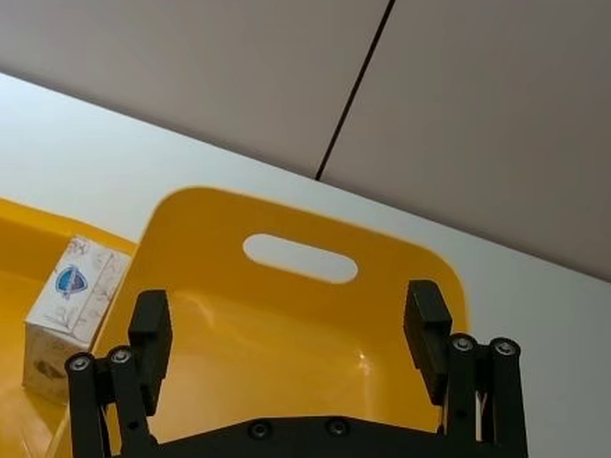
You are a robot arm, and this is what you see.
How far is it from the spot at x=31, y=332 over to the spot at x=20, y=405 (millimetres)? 91 millimetres
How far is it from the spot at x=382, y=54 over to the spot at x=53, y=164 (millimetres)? 282 millimetres
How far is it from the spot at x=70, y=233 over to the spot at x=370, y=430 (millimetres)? 273 millimetres
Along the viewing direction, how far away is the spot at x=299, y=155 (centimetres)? 50.9 centimetres
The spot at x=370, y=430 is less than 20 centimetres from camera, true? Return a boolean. true
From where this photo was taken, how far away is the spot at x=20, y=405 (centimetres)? 32.5 centimetres
